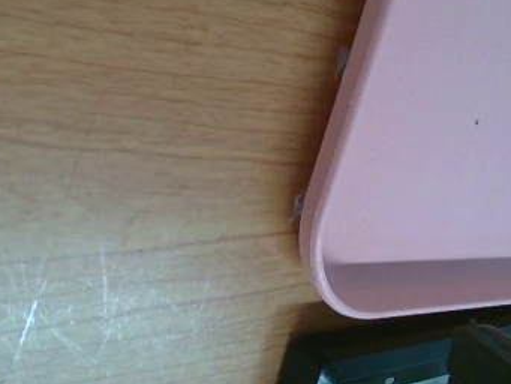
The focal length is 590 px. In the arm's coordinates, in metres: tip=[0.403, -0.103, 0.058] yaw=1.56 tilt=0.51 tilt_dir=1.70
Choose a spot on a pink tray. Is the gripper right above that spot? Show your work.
Pink tray: at (486, 174)
Going straight down, the gripper lands at: (81, 242)
Gap right in the image ≈ 0.139 m
Gap up in the image ≈ -0.010 m, after correcting for the viewing angle (in raw pixels, the point is above the landing spot)
Image right, in the arm's axes = (cos(yaw), sin(yaw)) = (cos(1.56), sin(1.56)) = (0.011, 1.000)
Image up, in the arm's axes = (-sin(yaw), cos(yaw)) = (-1.000, 0.011)
Move = gap right × image right + gap up × image up = 0.139 × (0.011, 1.000) + (-0.010) × (-1.000, 0.011) = (0.012, 0.139) m
Target = tip + move = (0.403, -0.103) + (0.012, 0.139) = (0.415, 0.036) m
Distance to move = √(0.012² + 0.139²) = 0.140 m
Lined up (within 0.02 m)? 0.140 ≥ 0.02, so no
